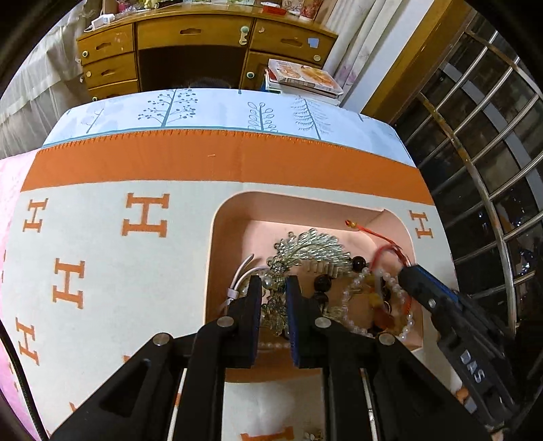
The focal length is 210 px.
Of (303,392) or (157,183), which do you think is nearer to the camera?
(303,392)

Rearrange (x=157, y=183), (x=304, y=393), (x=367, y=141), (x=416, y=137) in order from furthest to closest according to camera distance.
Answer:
(x=416, y=137) → (x=367, y=141) → (x=157, y=183) → (x=304, y=393)

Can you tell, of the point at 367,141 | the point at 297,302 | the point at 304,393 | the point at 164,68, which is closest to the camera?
the point at 297,302

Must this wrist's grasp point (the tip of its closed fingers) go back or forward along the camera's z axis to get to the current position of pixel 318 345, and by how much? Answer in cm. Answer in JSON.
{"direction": "back", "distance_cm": 6.2}

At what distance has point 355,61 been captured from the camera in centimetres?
62.2

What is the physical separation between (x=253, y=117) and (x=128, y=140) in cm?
16.4

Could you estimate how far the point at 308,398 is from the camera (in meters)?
0.133

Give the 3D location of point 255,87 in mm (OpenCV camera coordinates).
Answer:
(-67, -656, 797)

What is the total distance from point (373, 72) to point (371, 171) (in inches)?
28.97

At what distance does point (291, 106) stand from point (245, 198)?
219mm

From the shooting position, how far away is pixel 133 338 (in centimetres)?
12.3

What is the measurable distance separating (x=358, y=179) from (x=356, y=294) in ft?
0.475

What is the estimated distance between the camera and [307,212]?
17.2cm

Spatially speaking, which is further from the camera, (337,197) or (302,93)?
(302,93)

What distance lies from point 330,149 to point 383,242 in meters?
0.139

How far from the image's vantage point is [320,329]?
0.074m

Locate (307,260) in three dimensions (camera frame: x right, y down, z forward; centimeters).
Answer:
(2.3, 1.8, 12.7)

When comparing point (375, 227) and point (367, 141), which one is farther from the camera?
point (367, 141)

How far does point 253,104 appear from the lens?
0.263 metres

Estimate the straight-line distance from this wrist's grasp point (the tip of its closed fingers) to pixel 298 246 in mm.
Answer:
31

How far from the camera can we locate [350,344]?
0.064 meters

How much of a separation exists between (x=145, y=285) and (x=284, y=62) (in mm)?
802

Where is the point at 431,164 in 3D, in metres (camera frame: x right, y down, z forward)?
(0.536, -0.217, 0.511)

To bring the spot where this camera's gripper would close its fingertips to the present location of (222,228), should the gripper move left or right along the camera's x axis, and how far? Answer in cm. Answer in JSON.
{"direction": "left", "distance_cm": 3.4}

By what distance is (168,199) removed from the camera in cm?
17.6

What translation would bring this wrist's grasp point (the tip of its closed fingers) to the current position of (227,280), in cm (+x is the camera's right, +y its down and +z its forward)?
(-3.1, 0.3, 1.9)

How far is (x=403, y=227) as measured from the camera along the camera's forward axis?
168 mm
